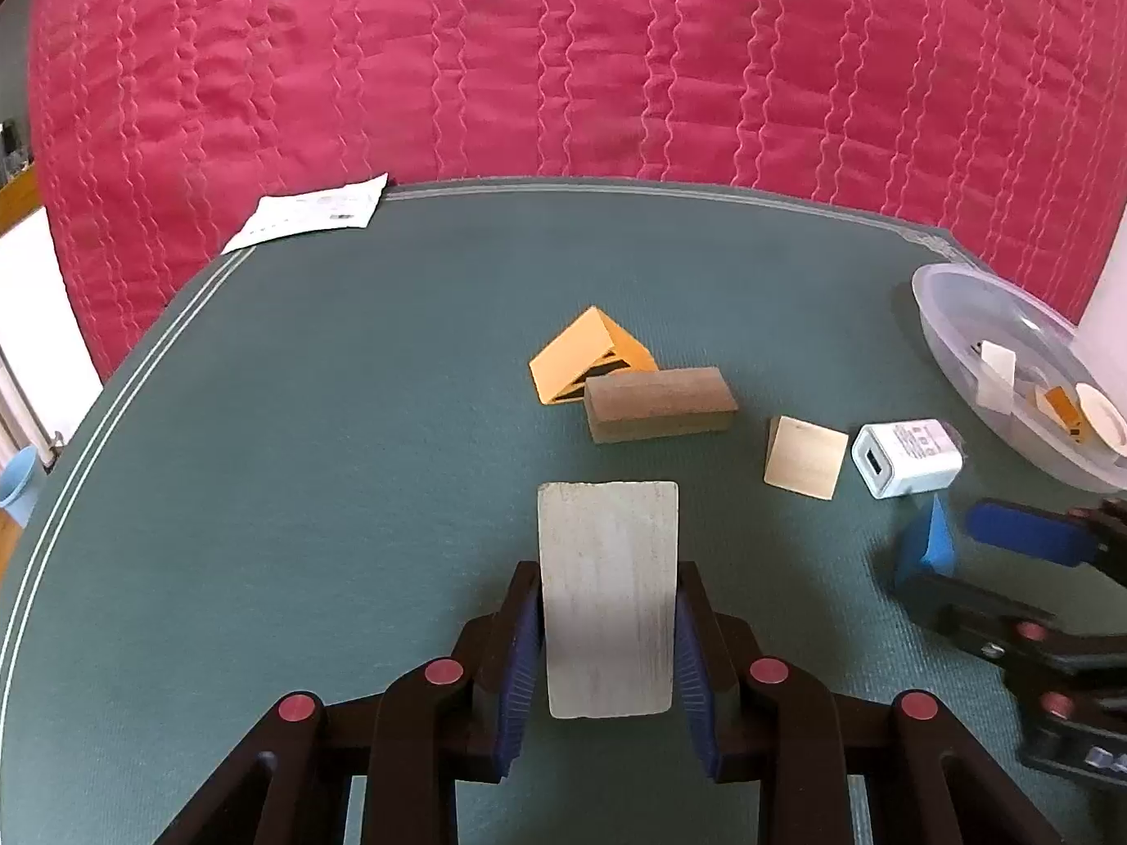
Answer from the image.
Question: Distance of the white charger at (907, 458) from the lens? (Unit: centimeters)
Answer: 17.7 cm

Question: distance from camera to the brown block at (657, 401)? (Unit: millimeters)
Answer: 199 mm

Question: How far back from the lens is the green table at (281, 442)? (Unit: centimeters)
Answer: 18.9 cm

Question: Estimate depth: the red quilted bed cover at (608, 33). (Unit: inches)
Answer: 13.7 in

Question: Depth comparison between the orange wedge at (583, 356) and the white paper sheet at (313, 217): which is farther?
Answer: The white paper sheet

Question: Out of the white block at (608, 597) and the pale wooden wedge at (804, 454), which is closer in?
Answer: The white block

